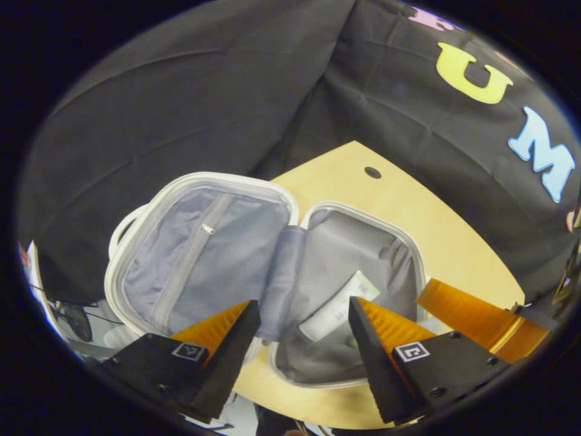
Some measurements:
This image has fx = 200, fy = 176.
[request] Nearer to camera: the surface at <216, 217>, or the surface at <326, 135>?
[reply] The surface at <216, 217>.
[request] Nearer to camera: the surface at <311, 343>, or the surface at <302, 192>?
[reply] The surface at <311, 343>.
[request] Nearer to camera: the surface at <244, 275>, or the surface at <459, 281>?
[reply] The surface at <244, 275>.
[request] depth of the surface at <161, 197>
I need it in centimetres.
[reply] 27.9 cm.
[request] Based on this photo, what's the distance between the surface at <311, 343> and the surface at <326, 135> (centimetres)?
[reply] 111.8 cm.
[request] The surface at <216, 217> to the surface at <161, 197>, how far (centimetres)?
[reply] 11.0 cm.
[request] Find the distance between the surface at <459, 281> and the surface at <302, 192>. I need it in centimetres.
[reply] 50.8 cm.
